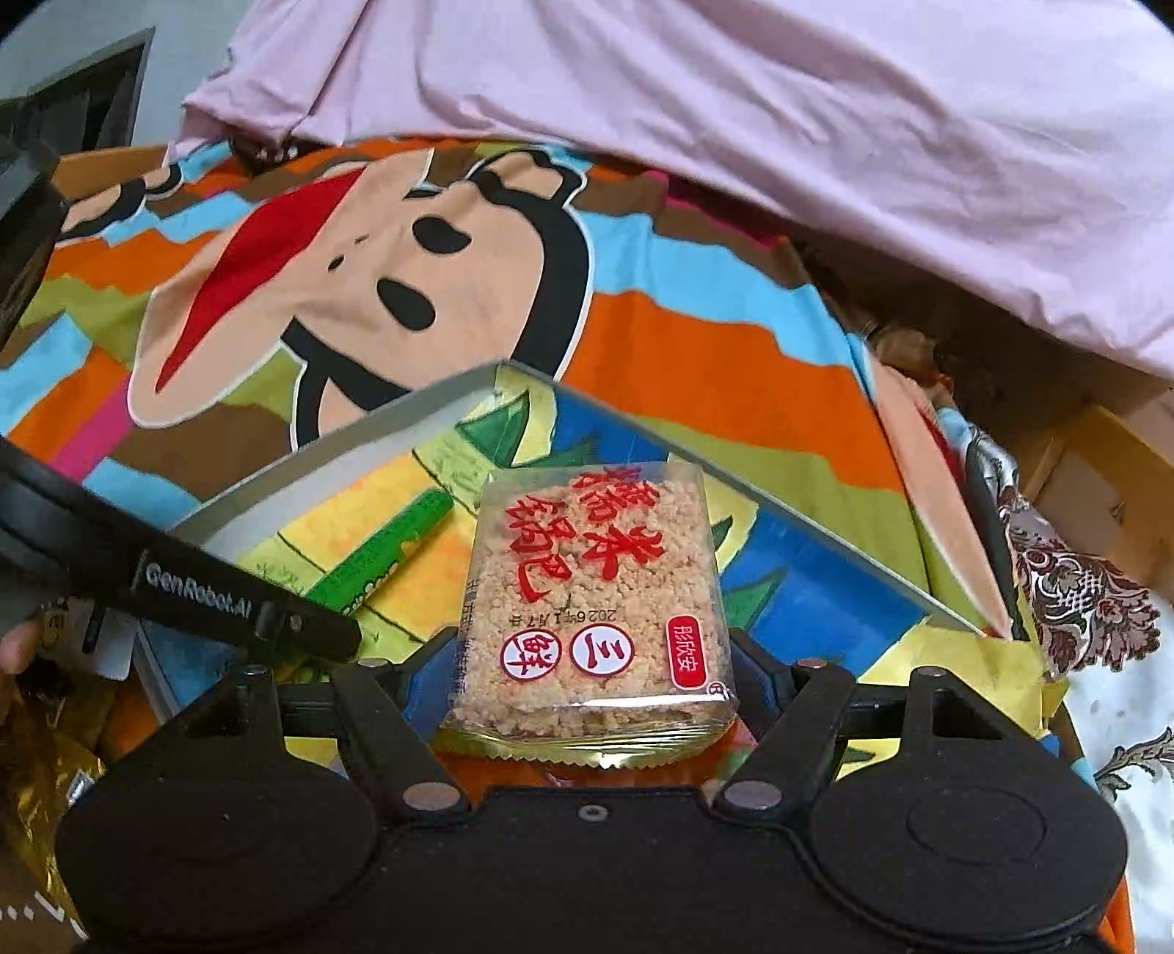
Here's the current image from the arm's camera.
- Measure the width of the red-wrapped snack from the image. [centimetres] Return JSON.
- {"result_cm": 6.3}
